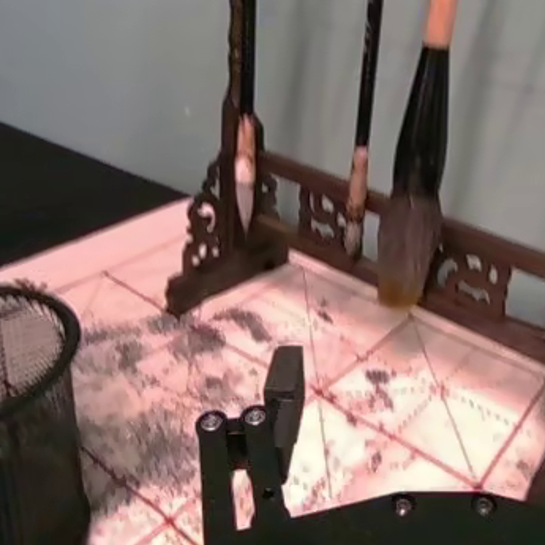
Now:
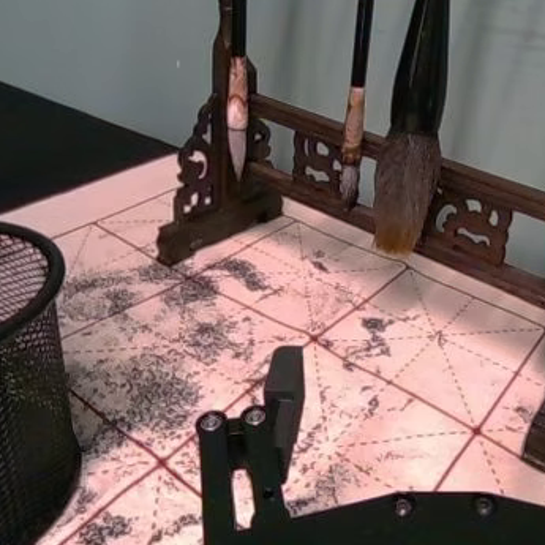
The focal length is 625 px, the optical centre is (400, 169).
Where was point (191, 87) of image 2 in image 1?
[199, 132]
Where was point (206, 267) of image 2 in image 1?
[212, 318]
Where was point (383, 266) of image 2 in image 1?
[386, 316]
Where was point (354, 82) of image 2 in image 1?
[358, 143]
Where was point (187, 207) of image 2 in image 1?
[195, 259]
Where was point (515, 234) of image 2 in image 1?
[514, 291]
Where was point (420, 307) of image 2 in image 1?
[423, 359]
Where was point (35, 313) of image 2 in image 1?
[52, 378]
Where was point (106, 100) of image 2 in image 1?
[117, 147]
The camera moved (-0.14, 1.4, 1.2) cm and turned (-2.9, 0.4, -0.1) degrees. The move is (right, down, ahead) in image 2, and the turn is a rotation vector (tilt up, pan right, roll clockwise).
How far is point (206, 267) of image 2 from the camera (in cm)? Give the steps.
Same point in image 1: (212, 318)
Lens distortion: small
Without the rotation = (212, 318) rotated by (2.9, -0.4, 0.1) degrees = (209, 285)
Shift in y = 285 − 267 = 18 px
Pixels from centre = 285 − 169 = 116 px
Depth = (focal length × move down − pixels from centre × move ahead) ÷ shift = (625 × 1.4 − 116 × 1.2) ÷ 18 = (875 − 139.2) ÷ 18 = 735.8 ÷ 18 = 40.9 cm
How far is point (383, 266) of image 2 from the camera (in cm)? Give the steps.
Same point in image 1: (386, 316)
Lens distortion: small
Without the rotation = (386, 316) rotated by (2.9, -0.4, 0.1) degrees = (382, 283)
Shift in y = 283 − 266 = 17 px
Pixels from centre = 283 − 169 = 114 px
Depth = (focal length × move down − pixels from centre × move ahead) ÷ shift = (625 × 1.4 − 114 × 1.2) ÷ 17 = (875 − 136.8) ÷ 17 = 738.2 ÷ 17 = 43.4 cm
